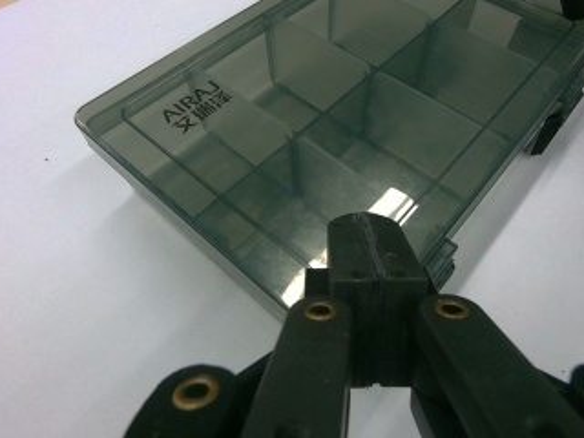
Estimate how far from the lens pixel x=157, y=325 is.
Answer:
It's about 15.7 centimeters away.
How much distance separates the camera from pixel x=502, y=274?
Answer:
About 15.7 centimeters from the camera.
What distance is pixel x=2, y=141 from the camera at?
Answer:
Estimated at 21.3 centimeters.
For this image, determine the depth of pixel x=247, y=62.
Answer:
19.7 centimeters or so.
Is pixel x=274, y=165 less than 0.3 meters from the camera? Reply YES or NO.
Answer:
YES
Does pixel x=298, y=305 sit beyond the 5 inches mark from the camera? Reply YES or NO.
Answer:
NO
